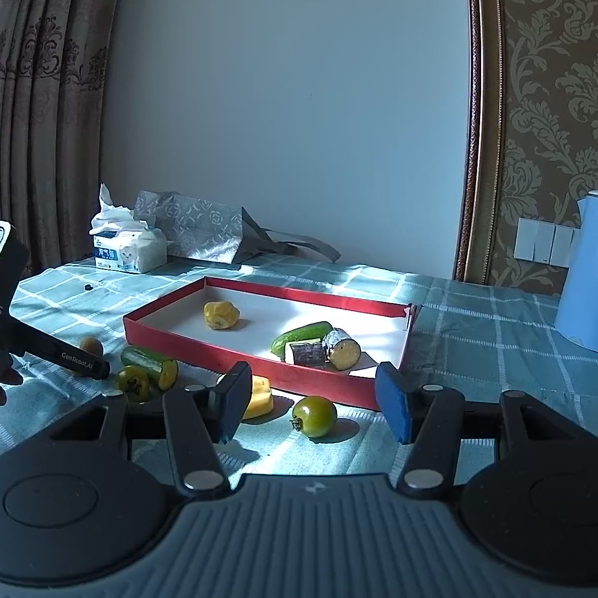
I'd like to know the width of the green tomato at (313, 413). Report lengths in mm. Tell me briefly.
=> Close to 34 millimeters.
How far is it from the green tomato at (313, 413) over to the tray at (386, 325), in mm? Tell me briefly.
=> Straight line: 229 millimeters.
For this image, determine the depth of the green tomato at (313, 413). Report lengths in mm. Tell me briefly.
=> 276 millimeters, roughly.
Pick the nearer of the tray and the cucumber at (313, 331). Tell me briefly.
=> The cucumber is closer.
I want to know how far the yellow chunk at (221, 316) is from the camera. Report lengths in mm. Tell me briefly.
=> It's about 451 millimeters away.
